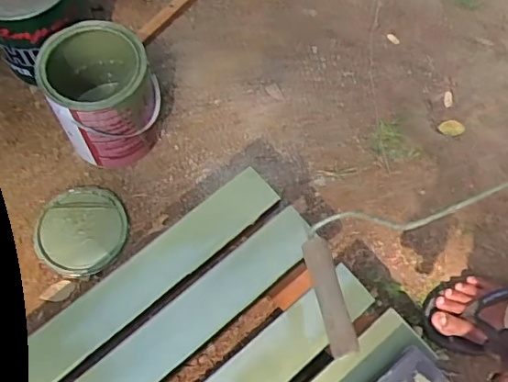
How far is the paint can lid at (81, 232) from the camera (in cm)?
91.8
